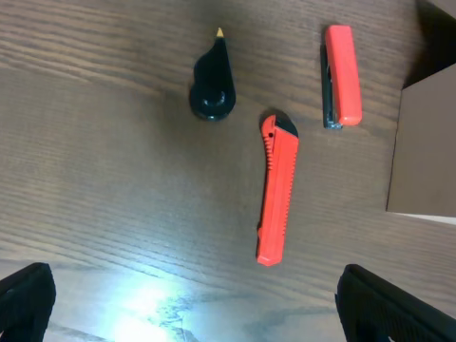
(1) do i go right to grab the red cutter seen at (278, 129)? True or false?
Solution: true
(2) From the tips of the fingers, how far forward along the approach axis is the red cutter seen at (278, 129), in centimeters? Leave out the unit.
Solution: 22.3
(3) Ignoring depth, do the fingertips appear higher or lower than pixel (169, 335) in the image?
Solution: higher
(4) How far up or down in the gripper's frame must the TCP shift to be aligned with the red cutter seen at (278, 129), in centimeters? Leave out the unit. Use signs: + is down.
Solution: 2.5
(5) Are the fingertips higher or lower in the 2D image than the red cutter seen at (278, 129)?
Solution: lower
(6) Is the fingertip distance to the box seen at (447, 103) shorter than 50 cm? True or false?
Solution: true
